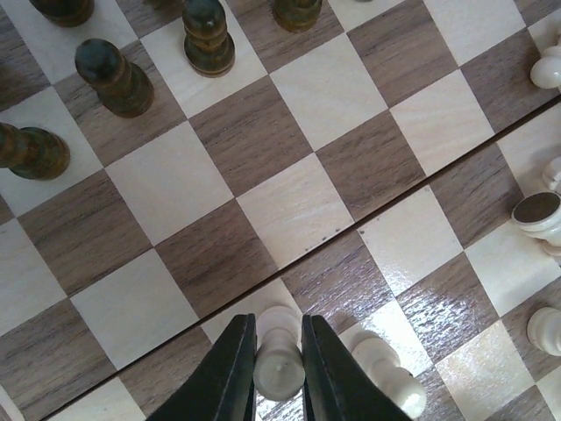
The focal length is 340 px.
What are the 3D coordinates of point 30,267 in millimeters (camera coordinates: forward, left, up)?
(106, 77, -17)

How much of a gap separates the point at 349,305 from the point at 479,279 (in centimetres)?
5.0

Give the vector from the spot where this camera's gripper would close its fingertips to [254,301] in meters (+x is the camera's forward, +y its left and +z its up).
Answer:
(0.019, 0.008, 0.005)

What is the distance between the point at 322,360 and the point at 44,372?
0.095 metres

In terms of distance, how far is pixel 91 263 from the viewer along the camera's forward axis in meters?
0.108

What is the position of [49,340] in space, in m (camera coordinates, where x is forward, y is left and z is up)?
(0.107, 0.072, -0.041)

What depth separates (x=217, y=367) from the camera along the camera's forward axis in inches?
2.50

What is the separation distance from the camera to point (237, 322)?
0.085m

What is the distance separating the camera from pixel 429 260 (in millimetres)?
122

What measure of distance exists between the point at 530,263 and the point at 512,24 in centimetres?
8.8

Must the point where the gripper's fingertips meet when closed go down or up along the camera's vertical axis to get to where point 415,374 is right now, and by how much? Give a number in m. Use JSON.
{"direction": "down", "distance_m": 0.024}

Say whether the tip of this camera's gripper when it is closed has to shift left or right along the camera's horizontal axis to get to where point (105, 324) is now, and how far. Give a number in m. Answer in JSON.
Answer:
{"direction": "left", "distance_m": 0.056}

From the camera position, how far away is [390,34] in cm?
11.8

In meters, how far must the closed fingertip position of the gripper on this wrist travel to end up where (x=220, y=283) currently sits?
0.028

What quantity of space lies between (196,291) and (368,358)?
0.199ft

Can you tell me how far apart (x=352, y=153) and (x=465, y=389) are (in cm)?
9.6

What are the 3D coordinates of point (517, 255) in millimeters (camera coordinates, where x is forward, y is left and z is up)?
(126, -89, -16)

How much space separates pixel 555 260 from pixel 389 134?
0.080 m

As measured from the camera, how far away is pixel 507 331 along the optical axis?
0.415ft

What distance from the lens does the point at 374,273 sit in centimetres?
11.9

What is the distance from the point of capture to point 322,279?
0.384 feet

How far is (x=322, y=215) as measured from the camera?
11.6 centimetres
